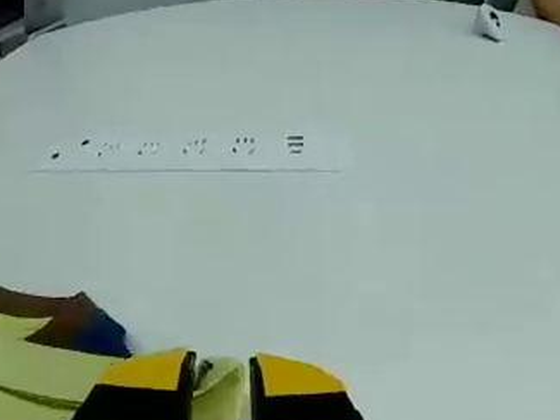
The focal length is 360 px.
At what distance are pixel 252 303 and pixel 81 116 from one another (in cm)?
31.0

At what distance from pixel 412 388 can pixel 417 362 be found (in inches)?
0.56

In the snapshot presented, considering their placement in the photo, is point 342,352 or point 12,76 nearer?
point 342,352

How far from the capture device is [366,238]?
8.71 inches

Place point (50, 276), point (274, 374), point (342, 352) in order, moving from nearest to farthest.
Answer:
point (274, 374), point (342, 352), point (50, 276)

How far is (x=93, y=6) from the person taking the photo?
0.78m

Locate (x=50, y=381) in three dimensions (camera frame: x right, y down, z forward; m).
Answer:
(-0.114, 0.093, 0.146)

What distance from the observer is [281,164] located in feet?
0.91

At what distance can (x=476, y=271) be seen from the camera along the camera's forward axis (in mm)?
198

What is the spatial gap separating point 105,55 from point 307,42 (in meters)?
0.33

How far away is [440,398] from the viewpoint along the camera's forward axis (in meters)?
0.15

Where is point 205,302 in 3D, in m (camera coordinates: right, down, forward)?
(-0.040, 0.051, 0.193)

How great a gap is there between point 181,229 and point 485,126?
29.1cm

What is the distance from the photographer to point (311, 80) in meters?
0.38

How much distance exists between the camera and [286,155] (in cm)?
28.4

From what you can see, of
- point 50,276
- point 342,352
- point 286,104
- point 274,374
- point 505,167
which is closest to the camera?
point 274,374

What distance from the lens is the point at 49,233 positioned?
0.23m

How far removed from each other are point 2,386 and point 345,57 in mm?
468

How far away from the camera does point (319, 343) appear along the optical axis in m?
0.17

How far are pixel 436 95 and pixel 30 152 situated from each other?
437 mm

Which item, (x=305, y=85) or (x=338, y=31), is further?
(x=338, y=31)

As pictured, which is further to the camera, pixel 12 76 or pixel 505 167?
pixel 12 76

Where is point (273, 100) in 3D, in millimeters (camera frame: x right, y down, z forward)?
(-5, -108, 349)
